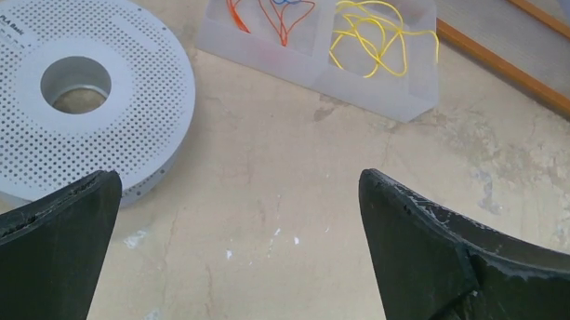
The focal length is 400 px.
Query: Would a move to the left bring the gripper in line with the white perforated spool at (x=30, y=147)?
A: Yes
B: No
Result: A: Yes
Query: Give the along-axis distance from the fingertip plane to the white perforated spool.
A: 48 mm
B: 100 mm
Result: B: 100 mm
